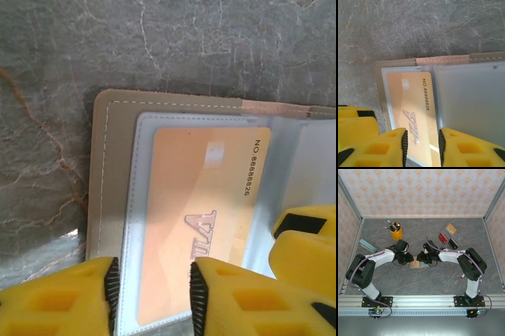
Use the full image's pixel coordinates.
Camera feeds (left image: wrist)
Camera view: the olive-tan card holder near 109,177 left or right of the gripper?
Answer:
Left.
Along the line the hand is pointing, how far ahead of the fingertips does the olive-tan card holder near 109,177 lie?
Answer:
0.6 inches.
